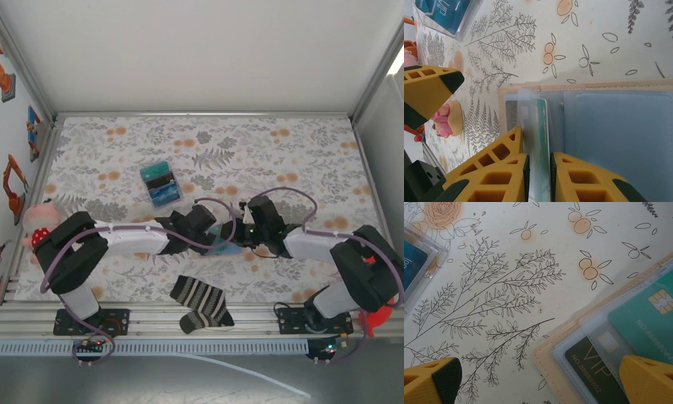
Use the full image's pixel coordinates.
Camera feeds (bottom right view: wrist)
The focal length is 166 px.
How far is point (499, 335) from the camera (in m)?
0.124
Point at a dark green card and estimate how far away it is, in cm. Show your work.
Pixel: (593, 370)
Edge pixels: (585, 385), (608, 369)
Span in pixels = sqrt((608 - 585)^2 + (385 - 369)^2) = 28 px
Actual span: about 1.7 cm
Depth = focal length * actual span / span in pixels = 166 * 1.7 / 28 = 10.1 cm
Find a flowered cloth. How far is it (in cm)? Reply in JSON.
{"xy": [509, 286], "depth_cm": 12.8}
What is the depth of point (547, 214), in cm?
13.0
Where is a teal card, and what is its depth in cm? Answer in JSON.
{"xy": [643, 324], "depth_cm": 9.3}
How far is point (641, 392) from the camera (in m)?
0.076
